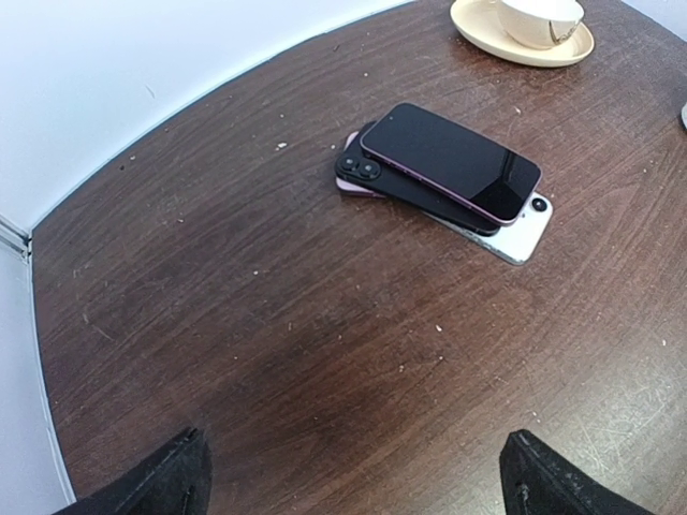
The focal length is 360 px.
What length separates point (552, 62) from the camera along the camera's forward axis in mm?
336

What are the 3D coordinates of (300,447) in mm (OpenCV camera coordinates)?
(-37, 125, 230)

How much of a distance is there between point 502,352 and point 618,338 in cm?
10.0

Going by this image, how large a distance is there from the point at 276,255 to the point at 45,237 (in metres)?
0.359

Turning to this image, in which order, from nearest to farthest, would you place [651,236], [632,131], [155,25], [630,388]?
[630,388] → [651,236] → [632,131] → [155,25]

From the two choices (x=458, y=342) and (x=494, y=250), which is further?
(x=494, y=250)

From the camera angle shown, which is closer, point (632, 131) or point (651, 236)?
point (651, 236)

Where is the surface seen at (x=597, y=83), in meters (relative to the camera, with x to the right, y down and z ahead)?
(0.306, -0.233, 0.341)

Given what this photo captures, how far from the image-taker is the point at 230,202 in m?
0.329

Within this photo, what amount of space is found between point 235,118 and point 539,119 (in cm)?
33.9

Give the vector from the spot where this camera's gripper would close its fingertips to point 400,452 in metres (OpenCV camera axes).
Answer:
(0.031, 0.070, 0.127)

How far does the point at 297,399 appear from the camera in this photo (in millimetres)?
245

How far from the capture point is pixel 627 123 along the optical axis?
30.9cm

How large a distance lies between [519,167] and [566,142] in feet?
0.335

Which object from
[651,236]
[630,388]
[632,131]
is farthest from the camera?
[632,131]

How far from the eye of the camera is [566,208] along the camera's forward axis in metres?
0.277

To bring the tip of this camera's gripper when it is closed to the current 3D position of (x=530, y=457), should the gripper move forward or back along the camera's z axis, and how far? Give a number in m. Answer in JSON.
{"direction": "back", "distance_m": 0.017}

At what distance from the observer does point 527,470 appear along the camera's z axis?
0.076 metres

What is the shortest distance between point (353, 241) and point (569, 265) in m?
0.178

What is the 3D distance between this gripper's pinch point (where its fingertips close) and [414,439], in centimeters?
14.9

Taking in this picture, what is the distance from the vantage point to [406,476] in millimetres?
212

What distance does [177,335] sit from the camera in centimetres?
27.9

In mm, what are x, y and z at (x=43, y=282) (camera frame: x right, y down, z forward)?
(-381, 17, 333)

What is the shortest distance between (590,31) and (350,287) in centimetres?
54.4

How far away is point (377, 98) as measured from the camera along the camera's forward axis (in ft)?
1.189

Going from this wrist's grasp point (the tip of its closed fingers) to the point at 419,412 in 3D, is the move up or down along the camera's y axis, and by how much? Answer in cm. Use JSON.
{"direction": "down", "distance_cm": 4.5}

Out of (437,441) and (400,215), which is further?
(400,215)
